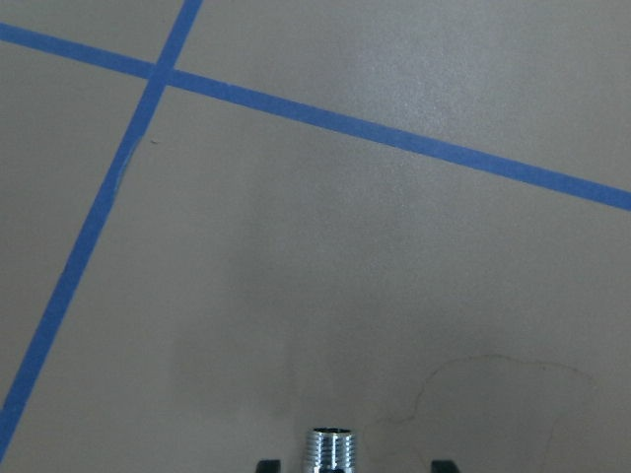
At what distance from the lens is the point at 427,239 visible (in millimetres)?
220

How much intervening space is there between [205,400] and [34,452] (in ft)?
0.256

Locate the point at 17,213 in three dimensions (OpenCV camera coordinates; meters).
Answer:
(-0.146, -0.011, 0.222)

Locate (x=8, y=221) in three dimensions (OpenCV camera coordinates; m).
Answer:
(-0.150, -0.007, 0.221)

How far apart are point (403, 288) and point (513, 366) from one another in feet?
0.197

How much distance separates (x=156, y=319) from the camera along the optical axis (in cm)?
21.1

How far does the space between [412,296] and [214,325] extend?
9.4cm

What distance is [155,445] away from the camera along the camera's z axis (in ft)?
0.656

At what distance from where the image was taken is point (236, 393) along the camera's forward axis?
20.5cm

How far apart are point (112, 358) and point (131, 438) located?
0.036 m

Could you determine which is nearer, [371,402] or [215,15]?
[371,402]

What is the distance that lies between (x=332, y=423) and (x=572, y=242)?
0.142 m

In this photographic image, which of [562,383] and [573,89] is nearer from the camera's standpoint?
[562,383]

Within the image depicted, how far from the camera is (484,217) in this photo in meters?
0.222

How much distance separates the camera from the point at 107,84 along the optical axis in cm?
23.7

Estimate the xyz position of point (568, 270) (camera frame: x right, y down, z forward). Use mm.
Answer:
(121, 17, 217)

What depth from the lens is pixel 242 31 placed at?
0.796ft

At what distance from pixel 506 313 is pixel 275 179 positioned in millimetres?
127

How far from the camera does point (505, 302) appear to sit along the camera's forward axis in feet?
0.701

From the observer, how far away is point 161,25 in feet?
0.800
